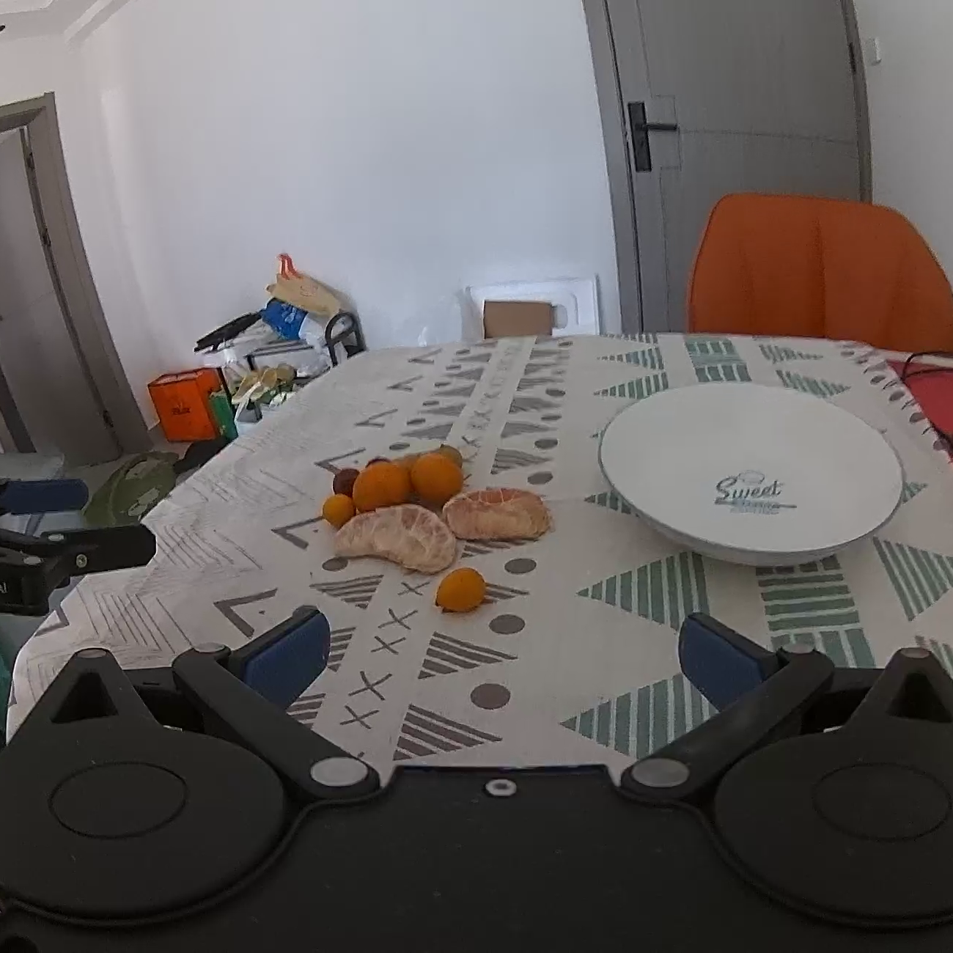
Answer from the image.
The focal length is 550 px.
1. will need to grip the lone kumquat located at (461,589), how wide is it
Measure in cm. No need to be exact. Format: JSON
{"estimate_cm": 3}
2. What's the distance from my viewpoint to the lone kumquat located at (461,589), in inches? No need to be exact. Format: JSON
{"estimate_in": 12}
